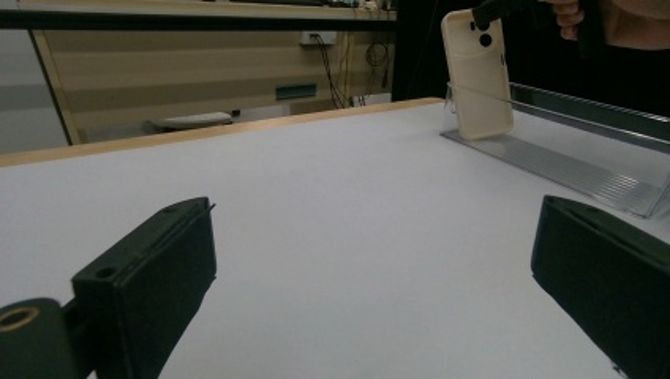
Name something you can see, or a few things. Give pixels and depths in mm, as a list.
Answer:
- tray (569,169): 400 mm
- case (478,75): 467 mm

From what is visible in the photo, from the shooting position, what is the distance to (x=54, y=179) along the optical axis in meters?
0.322

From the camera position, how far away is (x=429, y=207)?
1.035 ft

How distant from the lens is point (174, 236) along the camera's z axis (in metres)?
0.076

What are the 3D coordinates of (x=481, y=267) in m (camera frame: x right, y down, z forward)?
(0.104, 0.056, 0.245)

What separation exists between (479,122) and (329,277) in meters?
0.327

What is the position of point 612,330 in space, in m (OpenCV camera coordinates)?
(0.058, 0.030, 0.071)

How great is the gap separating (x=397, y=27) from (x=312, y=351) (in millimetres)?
1619

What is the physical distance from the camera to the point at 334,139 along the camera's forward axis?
17.84 inches

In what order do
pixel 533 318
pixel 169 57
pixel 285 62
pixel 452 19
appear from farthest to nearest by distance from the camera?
pixel 285 62, pixel 169 57, pixel 452 19, pixel 533 318

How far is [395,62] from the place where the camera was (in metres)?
1.630

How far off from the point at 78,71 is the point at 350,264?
4.420 ft

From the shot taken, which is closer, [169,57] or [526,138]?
[526,138]

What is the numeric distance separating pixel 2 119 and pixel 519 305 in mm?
1486

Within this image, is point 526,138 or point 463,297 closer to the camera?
point 463,297

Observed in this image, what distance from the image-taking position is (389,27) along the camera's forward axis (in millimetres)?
1502

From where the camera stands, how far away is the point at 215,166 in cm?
36.7

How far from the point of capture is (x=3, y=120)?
3.559ft
